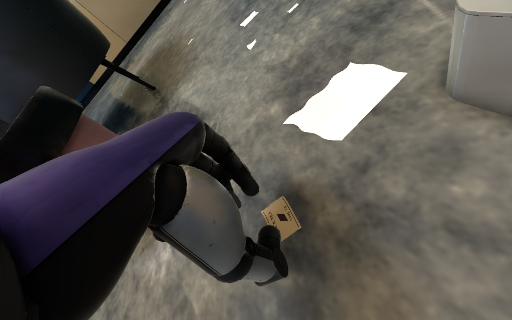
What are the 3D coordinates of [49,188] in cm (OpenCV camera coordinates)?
(-7.6, 1.0, 7.6)

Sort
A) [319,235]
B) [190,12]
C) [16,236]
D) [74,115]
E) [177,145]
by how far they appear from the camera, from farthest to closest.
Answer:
1. [190,12]
2. [74,115]
3. [319,235]
4. [177,145]
5. [16,236]

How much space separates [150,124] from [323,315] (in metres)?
0.271

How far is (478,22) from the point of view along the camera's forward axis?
177 millimetres

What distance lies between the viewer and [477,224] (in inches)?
7.95

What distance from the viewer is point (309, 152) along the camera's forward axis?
0.348 m

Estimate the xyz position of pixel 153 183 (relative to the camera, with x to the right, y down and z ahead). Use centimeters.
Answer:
(-5.5, 1.3, 11.2)

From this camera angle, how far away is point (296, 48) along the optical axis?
49.6cm

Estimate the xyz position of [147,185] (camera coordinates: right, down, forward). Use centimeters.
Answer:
(-5.6, 1.3, 10.7)

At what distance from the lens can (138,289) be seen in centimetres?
44.2

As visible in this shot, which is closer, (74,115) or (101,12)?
(74,115)

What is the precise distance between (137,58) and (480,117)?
1994mm

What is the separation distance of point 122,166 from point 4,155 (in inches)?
16.11

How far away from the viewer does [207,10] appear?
42.96 inches

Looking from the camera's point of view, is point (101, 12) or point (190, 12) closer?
point (190, 12)

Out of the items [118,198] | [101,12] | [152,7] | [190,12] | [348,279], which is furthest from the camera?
[152,7]

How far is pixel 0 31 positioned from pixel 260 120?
816mm

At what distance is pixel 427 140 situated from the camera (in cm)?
25.7

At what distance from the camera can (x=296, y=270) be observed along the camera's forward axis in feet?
0.912

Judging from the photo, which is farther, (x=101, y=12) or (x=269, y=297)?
(x=101, y=12)

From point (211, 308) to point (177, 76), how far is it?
2.861 feet

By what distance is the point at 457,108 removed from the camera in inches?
9.99

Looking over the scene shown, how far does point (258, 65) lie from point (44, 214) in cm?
56.7
